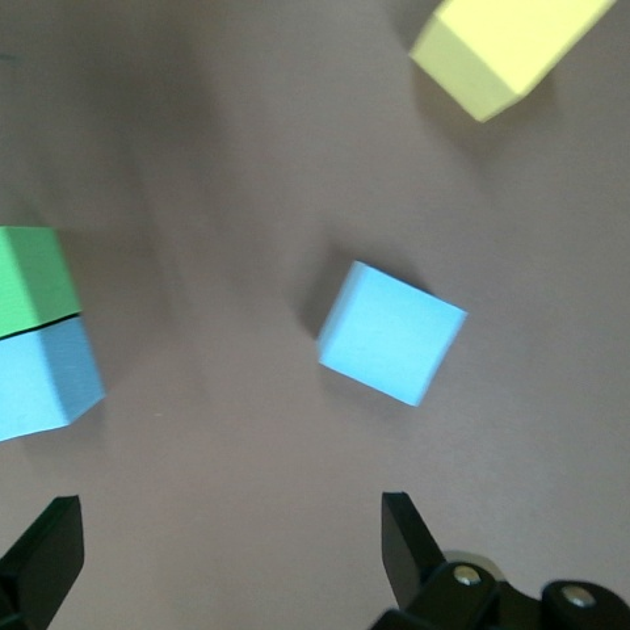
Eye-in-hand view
1. side-to-side offset of the light blue block seen at (26, 381) from fingertips
Answer in a sentence.
Lining my fingers up with the light blue block seen at (26, 381) takes a sideways move of 0.127 meters to the left.
2. Please tell me how far I should go up or down in the gripper frame to center on the light blue block seen at (26, 381). Answer in a sentence.
Aligning the fingers with the light blue block seen at (26, 381), as seen in the wrist camera, takes a vertical move of 0.007 meters up.
3. From the fingertips, how far forward (along the gripper axis) is the light blue block seen at (26, 381)? Answer in a sentence.
Looking down the gripper's axis, the fingertips are behind the light blue block seen at (26, 381) by 0.133 meters.
